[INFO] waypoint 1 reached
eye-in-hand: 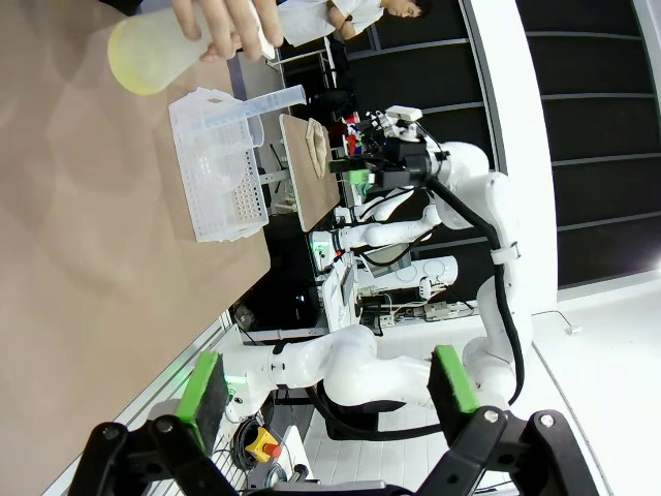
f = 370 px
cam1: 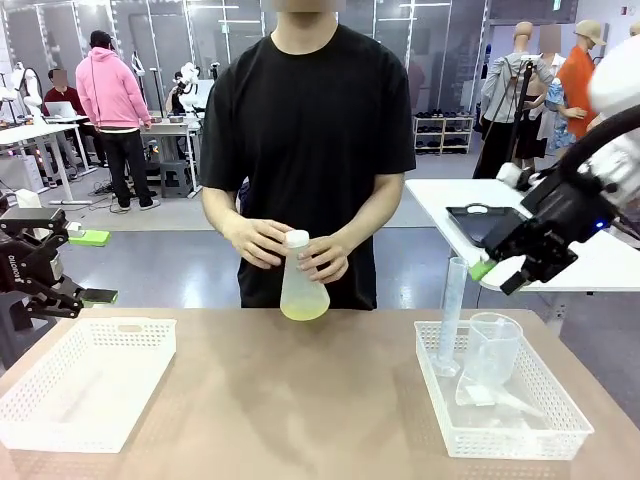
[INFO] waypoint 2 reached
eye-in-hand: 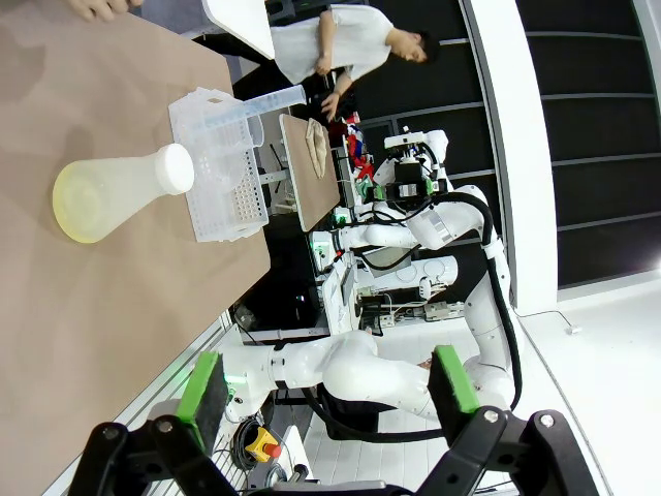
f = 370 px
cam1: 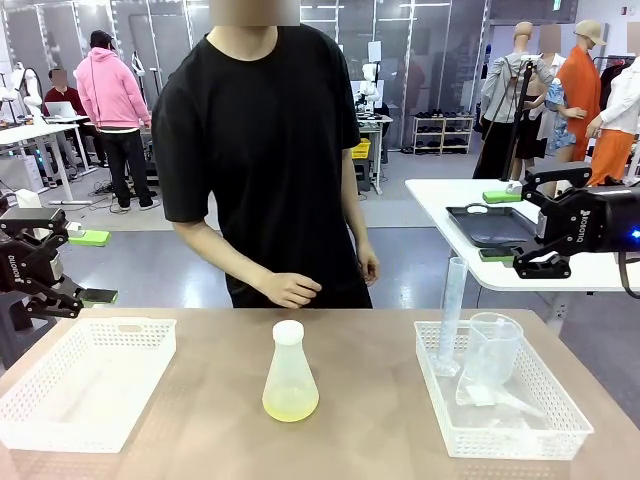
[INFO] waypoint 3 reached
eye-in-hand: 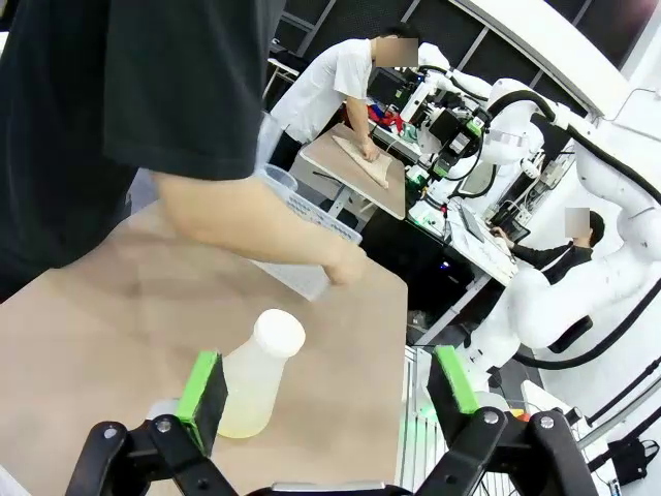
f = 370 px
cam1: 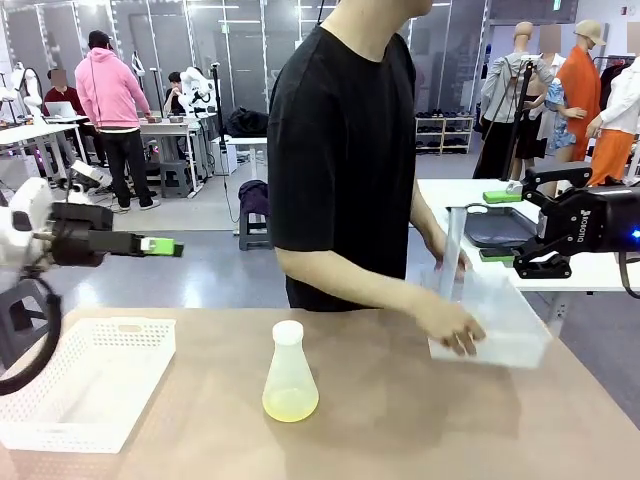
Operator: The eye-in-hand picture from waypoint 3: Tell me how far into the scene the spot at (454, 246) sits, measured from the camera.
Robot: 1.82 m
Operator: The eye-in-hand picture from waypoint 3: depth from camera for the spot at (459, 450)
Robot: 0.08 m
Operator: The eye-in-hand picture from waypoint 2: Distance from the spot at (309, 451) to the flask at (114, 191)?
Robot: 3.31 m
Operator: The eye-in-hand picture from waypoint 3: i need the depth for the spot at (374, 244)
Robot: 2.22 m
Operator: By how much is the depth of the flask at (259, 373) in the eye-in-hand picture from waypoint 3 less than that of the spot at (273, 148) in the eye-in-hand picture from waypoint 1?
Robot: 3.55 m
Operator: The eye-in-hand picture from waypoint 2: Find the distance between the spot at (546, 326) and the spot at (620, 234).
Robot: 1.90 m
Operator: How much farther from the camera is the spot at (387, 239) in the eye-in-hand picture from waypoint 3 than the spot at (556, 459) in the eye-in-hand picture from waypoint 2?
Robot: 2.07 m
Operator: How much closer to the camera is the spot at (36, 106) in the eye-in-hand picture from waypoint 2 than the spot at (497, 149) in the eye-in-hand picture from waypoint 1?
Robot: 4.10 m
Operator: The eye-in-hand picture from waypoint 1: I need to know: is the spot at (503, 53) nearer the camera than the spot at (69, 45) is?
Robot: nope
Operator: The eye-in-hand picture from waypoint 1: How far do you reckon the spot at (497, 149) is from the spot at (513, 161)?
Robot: 0.29 m
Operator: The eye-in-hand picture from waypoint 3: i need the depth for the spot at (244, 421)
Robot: 0.41 m
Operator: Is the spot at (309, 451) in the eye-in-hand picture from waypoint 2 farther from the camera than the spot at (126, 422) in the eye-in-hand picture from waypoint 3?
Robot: yep
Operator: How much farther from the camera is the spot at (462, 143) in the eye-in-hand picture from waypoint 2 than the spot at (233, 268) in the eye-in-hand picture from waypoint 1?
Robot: 3.80 m
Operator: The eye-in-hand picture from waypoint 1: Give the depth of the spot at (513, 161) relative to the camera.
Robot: 4.28 m
